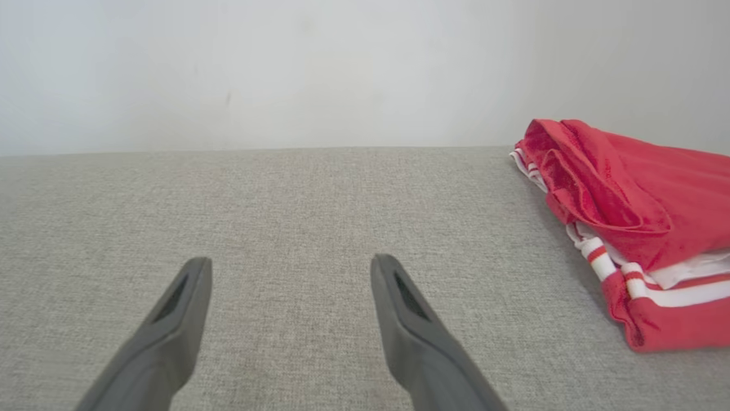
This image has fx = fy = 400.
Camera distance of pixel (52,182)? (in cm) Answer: 27.9
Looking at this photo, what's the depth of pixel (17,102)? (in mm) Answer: 461
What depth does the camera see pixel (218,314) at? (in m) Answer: 0.172
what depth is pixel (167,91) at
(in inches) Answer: 18.4
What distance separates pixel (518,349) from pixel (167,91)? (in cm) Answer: 46.8
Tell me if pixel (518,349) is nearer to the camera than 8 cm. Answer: Nope
